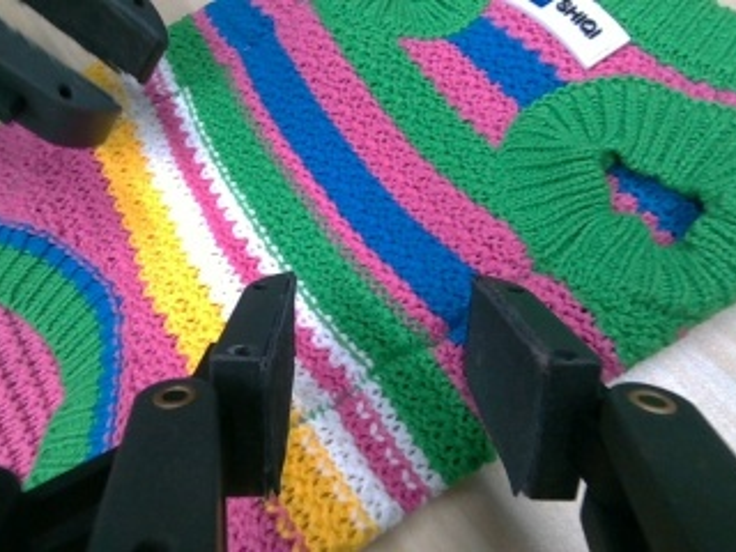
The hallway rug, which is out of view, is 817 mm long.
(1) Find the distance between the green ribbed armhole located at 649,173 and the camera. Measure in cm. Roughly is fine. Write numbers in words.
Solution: thirteen centimetres
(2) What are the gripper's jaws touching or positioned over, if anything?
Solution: A striped knitted garment
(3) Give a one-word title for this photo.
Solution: Knitwear
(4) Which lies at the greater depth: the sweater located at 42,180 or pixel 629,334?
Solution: the sweater located at 42,180
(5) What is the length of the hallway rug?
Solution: The hallway rug is 817 mm long.
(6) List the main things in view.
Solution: Striped knit garment, black gripper parts, pale surface
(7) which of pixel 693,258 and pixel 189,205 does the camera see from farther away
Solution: pixel 189,205
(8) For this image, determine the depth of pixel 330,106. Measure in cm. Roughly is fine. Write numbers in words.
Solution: fourteen centimetres
